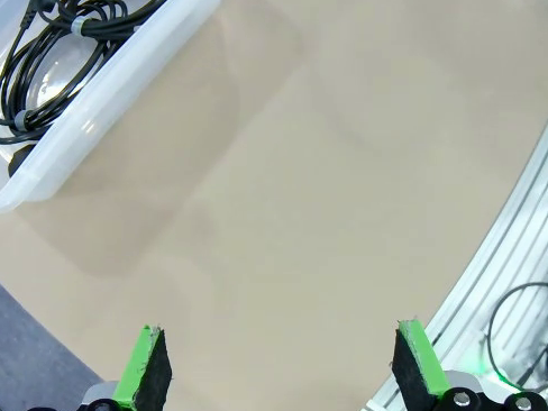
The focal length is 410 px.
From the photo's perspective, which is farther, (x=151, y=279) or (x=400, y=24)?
(x=400, y=24)

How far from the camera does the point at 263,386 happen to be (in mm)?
378

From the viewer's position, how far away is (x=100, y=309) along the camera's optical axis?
1.211 ft

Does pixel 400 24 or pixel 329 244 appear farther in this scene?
pixel 400 24

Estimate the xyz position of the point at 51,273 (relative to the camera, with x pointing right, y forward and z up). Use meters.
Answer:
(-0.227, 0.367, -0.066)

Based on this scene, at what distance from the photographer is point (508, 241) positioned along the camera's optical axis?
57.6cm

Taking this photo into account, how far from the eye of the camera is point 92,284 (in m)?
0.371

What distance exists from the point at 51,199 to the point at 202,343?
0.212m

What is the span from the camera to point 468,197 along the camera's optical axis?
41.8 cm

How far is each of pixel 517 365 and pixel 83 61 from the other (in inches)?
29.81

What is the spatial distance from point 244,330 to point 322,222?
0.429ft

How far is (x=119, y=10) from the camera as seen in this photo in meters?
0.382

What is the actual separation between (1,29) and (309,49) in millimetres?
344

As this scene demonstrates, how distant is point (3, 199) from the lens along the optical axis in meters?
0.259

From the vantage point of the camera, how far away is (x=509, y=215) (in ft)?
1.904

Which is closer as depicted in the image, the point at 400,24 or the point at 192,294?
the point at 192,294

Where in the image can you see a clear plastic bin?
(147,67)

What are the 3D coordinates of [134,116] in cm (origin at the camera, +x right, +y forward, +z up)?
(-14.1, 39.1, 9.1)
